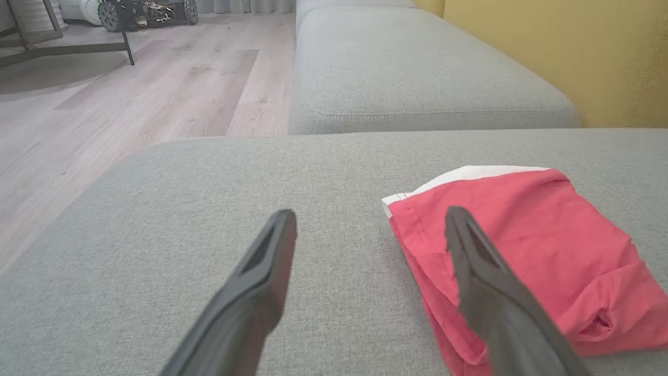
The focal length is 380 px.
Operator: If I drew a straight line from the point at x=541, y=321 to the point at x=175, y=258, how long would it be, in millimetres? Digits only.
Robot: 298
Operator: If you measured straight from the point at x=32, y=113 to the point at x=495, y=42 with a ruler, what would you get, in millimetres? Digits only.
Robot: 1753
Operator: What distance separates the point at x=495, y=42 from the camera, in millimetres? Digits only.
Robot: 1101
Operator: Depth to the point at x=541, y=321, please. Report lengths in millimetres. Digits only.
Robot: 66
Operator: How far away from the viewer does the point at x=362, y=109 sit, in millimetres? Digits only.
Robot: 665
